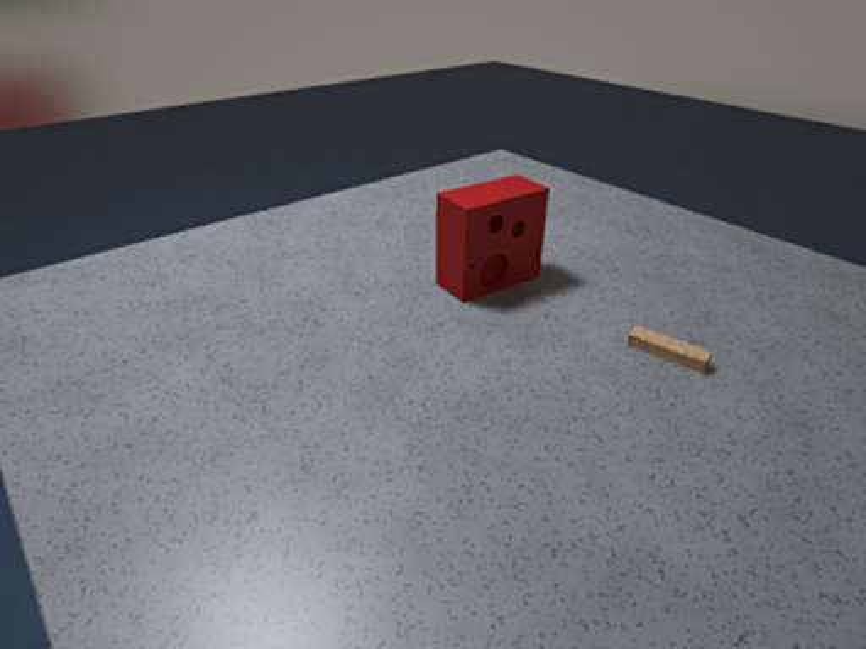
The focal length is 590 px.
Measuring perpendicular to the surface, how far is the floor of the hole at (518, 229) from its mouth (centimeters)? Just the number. 1.2
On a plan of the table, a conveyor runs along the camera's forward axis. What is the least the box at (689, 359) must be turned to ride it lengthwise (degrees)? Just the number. 51
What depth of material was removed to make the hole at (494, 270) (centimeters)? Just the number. 1.6
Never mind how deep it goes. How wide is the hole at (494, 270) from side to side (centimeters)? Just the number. 4.5
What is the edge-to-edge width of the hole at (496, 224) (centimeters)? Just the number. 2.3
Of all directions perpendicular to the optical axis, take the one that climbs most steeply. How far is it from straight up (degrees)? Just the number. 33
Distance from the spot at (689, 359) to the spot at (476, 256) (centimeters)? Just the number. 25.7
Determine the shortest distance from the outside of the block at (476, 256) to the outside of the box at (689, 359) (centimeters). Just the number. 16.2
